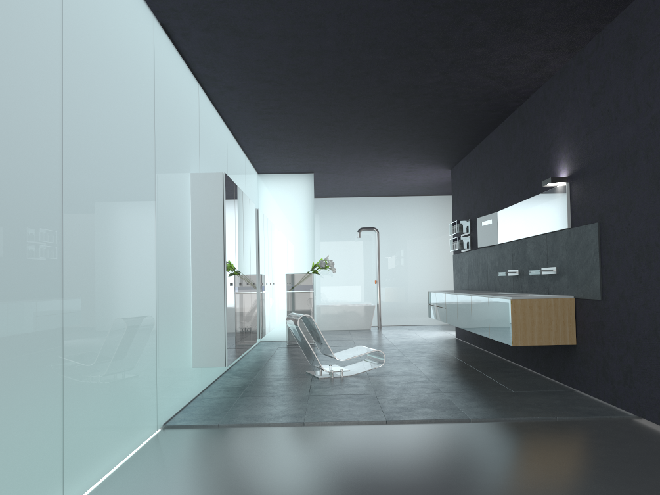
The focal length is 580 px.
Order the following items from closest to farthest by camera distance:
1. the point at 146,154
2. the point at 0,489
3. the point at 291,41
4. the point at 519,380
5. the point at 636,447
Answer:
the point at 0,489 → the point at 636,447 → the point at 146,154 → the point at 291,41 → the point at 519,380

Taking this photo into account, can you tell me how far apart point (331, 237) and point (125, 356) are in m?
12.7

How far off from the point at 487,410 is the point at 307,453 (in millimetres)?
2143

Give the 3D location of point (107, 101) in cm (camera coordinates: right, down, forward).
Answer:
(-160, -104, 420)

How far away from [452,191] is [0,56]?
11.1m

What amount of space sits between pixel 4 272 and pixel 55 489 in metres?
1.32

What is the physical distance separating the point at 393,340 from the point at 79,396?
9537 mm

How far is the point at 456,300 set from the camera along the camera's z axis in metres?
9.50

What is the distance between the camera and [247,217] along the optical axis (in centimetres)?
851

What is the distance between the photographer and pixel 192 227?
6.65 m

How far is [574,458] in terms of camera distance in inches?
165

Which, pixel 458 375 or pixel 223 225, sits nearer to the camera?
pixel 223 225

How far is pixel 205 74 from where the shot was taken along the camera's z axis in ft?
22.9

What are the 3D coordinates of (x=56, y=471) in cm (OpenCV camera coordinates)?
(-155, 127, 327)

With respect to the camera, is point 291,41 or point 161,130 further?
point 291,41

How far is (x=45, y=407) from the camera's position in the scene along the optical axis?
3176 mm

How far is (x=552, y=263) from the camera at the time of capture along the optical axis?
23.8 ft

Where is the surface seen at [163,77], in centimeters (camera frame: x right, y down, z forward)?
(-161, -164, 567)

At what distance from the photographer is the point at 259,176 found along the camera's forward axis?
13.2 metres

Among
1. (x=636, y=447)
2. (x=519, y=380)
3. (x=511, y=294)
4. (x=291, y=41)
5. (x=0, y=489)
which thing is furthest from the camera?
(x=511, y=294)

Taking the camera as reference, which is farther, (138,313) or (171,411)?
(171,411)

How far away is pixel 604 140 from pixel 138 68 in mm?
4512

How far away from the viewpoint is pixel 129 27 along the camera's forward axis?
4716 millimetres
